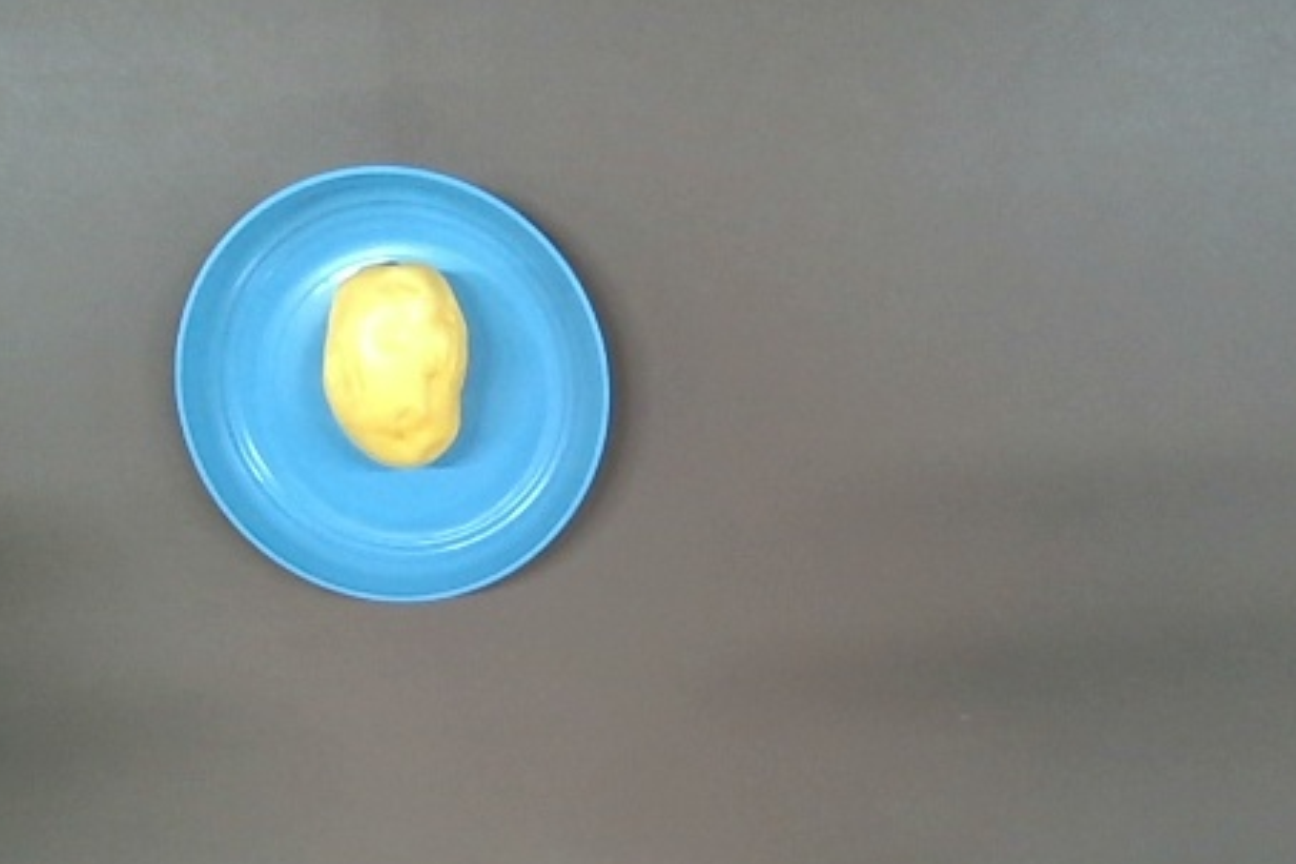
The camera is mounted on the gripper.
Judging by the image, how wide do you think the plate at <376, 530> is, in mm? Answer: 199 mm
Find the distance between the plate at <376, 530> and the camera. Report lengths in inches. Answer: 21.3 in
